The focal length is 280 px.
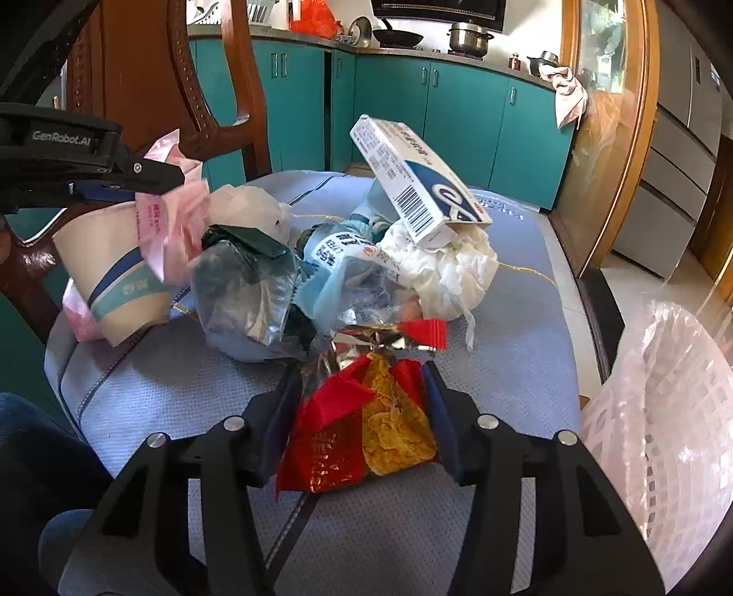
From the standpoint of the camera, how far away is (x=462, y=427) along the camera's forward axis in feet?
0.24

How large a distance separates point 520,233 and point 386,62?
148.3 cm

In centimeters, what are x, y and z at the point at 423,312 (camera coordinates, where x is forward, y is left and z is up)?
(13.4, -2.9, -0.7)

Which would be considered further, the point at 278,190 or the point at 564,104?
the point at 564,104

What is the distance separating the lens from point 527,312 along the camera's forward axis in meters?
0.19

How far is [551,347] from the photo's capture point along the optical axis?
166mm

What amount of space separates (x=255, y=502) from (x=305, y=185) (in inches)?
14.07

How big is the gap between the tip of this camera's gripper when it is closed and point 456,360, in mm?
61

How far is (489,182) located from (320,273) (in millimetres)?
1631

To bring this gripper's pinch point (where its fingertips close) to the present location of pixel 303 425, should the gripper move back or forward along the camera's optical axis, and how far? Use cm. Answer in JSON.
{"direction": "back", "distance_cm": 3.5}

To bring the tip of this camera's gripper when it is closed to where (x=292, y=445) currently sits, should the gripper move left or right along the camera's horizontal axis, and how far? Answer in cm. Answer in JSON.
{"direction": "left", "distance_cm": 2.7}

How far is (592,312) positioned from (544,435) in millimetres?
1018

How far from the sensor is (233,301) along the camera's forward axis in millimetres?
121

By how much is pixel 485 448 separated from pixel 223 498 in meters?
0.07

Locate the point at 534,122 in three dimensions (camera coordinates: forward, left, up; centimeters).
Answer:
(107.5, -90.6, 93.1)

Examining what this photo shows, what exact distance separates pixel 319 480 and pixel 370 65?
173.6 centimetres

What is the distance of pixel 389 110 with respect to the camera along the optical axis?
4.376ft

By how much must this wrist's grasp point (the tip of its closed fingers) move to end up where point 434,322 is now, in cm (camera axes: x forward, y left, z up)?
(-1.0, -2.9, 2.6)

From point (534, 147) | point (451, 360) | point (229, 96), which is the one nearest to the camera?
point (451, 360)

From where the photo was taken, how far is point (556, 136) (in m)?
1.07

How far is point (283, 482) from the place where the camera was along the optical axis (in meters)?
0.09

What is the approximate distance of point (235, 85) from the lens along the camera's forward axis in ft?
0.95

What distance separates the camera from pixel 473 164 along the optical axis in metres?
1.38

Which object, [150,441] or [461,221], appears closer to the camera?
[150,441]

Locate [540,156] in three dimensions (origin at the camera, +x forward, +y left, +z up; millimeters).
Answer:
(1185, -977, 780)

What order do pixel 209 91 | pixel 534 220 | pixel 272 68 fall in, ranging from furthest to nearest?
pixel 272 68 > pixel 209 91 > pixel 534 220

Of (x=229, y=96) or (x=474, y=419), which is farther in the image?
(x=229, y=96)
